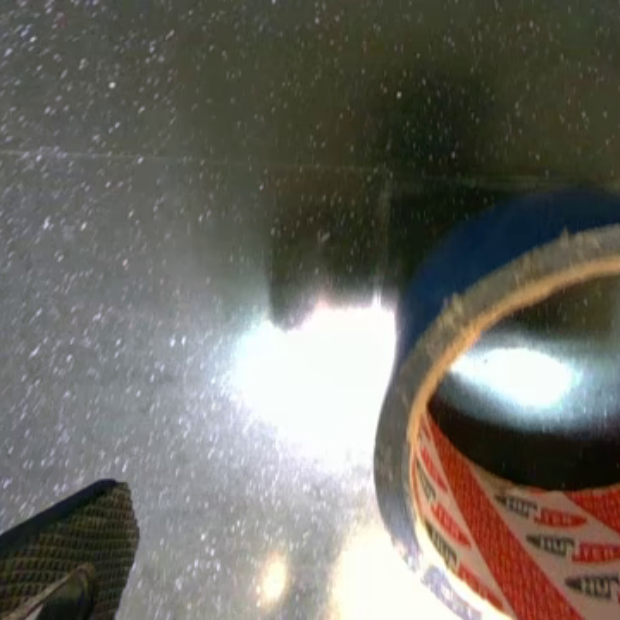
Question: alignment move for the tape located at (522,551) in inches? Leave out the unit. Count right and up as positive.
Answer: [+1.1, -1.3]

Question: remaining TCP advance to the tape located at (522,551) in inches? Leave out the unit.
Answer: 0.5

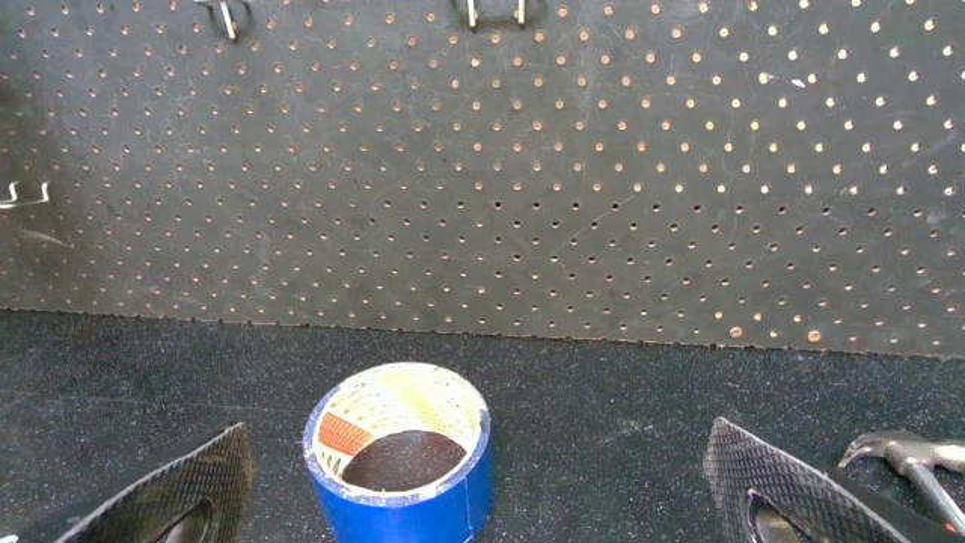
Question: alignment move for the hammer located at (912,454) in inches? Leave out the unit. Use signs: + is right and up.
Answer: [+8.8, -5.1]

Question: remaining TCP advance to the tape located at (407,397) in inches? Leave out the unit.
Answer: 5.6

